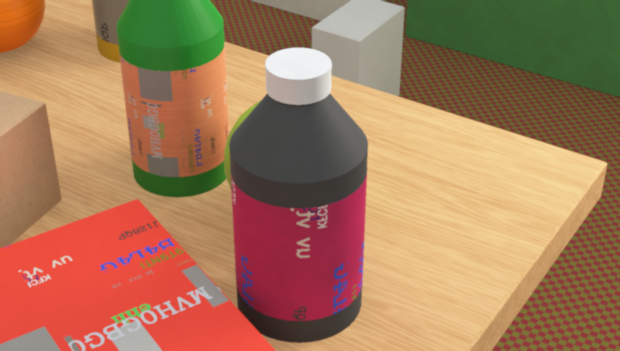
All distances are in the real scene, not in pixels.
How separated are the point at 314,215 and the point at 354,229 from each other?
29 millimetres

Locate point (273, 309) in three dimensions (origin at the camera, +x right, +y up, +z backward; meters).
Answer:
(-0.018, -0.067, -0.507)

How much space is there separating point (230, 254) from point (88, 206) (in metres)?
0.099

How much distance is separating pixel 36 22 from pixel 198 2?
0.232 m

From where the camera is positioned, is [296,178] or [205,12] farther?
[205,12]

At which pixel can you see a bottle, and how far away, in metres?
(299, 204), 0.467 metres

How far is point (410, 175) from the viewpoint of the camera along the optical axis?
2.096 ft

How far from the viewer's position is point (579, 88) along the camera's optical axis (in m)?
2.487

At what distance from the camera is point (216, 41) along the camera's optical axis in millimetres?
578

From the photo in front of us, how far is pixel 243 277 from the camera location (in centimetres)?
51.2

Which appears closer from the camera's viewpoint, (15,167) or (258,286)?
(258,286)

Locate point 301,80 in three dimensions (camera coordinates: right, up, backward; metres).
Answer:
(-0.004, 0.042, -0.451)

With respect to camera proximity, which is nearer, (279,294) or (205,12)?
(279,294)

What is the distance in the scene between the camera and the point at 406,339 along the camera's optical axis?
51.9 centimetres

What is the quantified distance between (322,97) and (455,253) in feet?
0.519

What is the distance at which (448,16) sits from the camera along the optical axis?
2.604m

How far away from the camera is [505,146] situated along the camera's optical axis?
667mm

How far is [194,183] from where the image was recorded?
24.26 inches
